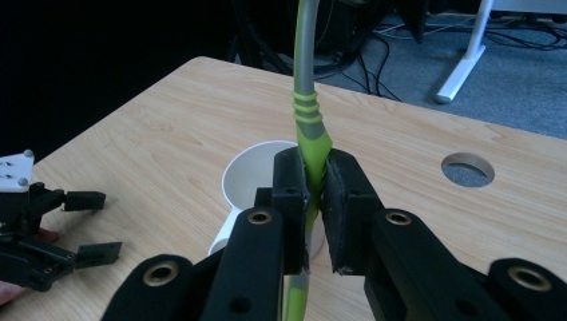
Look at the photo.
Camera distance of the spot at pixel x=516, y=150, in millimeters? No need to be exact. Just the number.

313

Which is the closer of the two, the spot at pixel x=202, y=165 or the spot at pixel x=356, y=300?

spot at pixel x=356, y=300

Tell me how far it is between the spot at pixel x=151, y=130 and the spot at pixel x=356, y=300. [millimeters] No need to be exact. Just the number.

399

Is it the spot at pixel x=352, y=95 or the spot at pixel x=72, y=198 that's farther from the camera?

spot at pixel x=352, y=95

